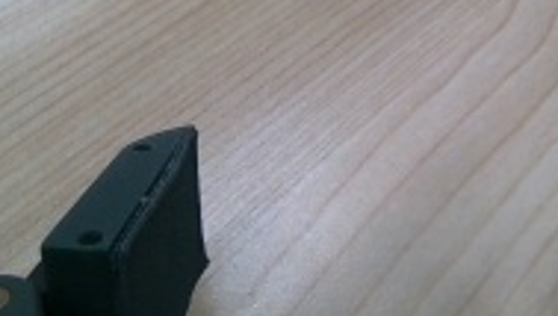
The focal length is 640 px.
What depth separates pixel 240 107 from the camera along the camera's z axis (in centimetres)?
13.6

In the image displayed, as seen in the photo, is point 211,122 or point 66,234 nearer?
point 66,234

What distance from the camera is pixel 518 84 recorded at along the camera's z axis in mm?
141

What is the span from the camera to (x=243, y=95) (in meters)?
0.137

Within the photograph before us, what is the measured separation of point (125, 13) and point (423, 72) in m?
0.068

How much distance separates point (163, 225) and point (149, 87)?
0.063m

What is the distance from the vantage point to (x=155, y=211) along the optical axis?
0.077 meters

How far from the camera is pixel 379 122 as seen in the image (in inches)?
5.33

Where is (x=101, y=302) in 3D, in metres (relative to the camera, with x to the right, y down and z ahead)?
(-0.018, 0.015, 0.069)

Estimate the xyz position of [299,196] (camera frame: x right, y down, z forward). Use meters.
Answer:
(0.004, 0.007, 0.127)

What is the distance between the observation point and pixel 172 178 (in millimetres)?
84

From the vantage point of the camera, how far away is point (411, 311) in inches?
4.59

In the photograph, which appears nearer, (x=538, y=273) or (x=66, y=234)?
(x=66, y=234)

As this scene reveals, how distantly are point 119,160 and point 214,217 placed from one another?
0.040 metres

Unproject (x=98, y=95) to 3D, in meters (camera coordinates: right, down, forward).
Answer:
(-0.037, -0.013, 0.136)

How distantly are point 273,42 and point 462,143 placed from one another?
4.7cm

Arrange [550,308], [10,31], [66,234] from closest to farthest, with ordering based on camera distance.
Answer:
[66,234], [550,308], [10,31]

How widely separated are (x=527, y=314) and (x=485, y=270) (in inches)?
0.43

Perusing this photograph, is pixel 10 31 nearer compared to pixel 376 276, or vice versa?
pixel 376 276

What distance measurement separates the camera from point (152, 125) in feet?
0.436

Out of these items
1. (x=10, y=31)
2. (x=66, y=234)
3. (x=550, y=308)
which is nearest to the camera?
(x=66, y=234)

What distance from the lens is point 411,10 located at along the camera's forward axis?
5.91 inches
